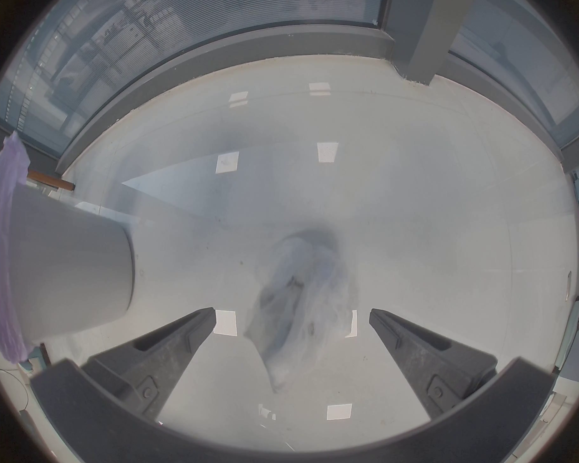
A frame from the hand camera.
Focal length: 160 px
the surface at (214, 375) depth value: 0.20 meters
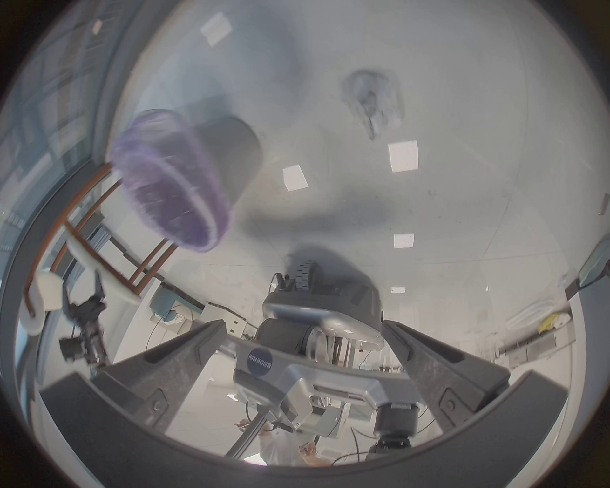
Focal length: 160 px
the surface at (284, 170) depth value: 0.40 meters
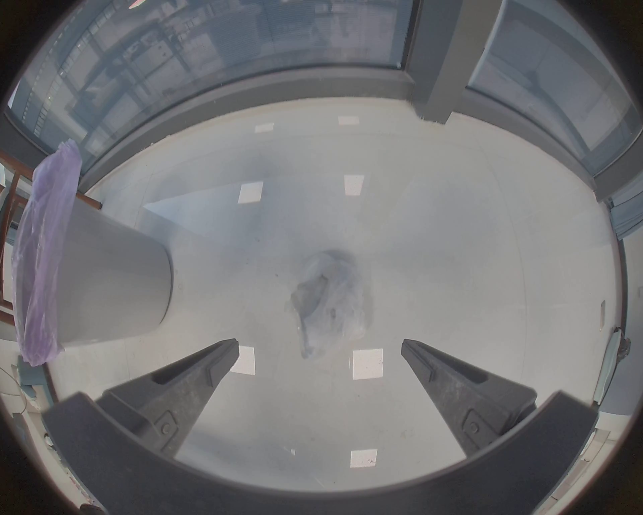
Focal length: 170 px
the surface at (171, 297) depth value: 0.23 meters
